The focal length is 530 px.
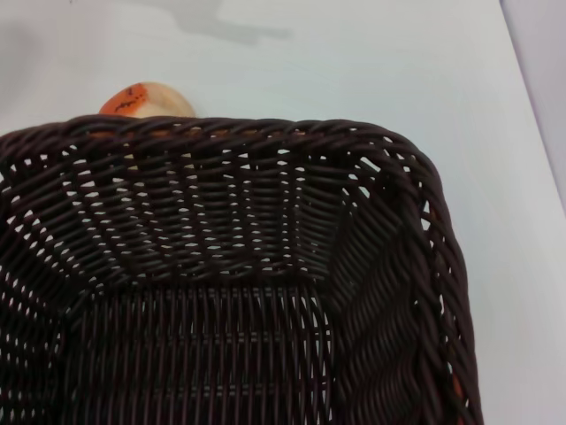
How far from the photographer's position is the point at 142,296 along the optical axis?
33.1cm

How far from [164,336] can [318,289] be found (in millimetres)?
96

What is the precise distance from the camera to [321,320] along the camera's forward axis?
325 mm

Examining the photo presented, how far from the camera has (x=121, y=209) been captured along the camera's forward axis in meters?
0.279

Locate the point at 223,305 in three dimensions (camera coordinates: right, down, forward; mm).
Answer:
(-41, 56, 331)

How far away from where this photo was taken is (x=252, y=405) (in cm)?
30.0

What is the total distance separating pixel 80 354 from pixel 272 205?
0.144m

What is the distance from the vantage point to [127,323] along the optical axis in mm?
321

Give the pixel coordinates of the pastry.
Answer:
(146, 99)

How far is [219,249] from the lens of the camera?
1.034 feet

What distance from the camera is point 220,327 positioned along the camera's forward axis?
32.3cm

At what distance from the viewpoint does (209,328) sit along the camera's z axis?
323 mm

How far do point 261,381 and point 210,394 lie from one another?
3.0cm

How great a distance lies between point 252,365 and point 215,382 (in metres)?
0.023

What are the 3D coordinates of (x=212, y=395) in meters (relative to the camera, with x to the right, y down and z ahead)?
(-0.043, 0.102, 0.302)
